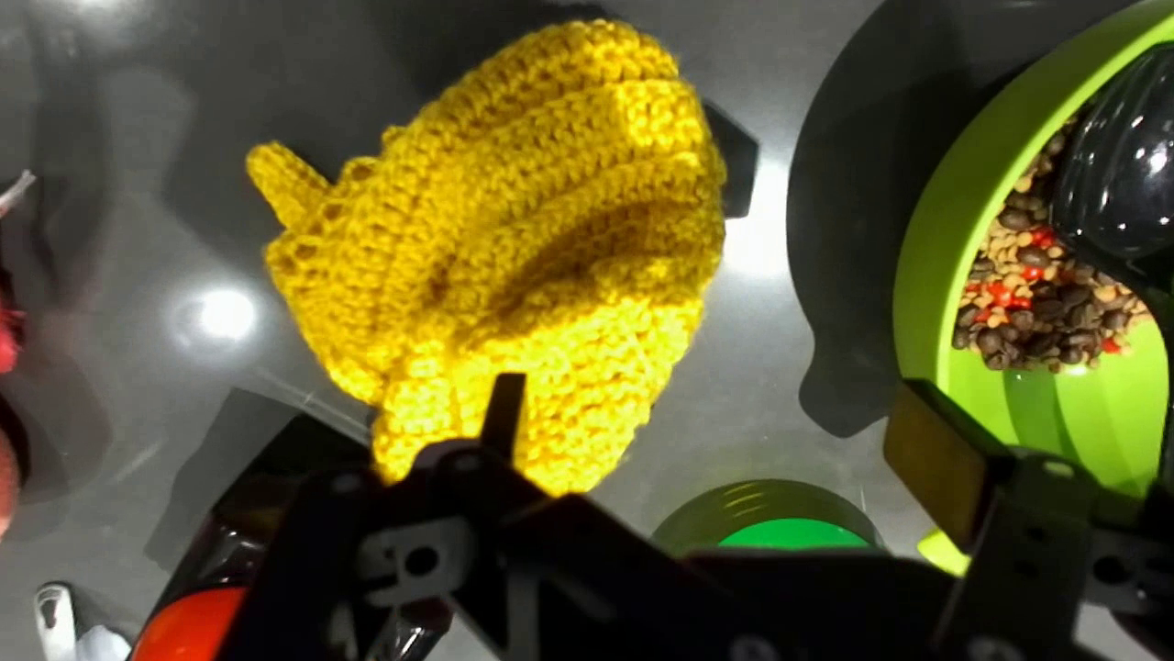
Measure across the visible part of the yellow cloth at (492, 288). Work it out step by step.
Actual size: about 15.9 cm
Edges: (320, 360), (720, 195)
Size in pixels = sqrt((720 - 320)^2 + (360 - 195)^2) = 433 px
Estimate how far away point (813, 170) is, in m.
0.260
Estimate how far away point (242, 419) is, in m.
0.303
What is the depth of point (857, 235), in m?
0.268
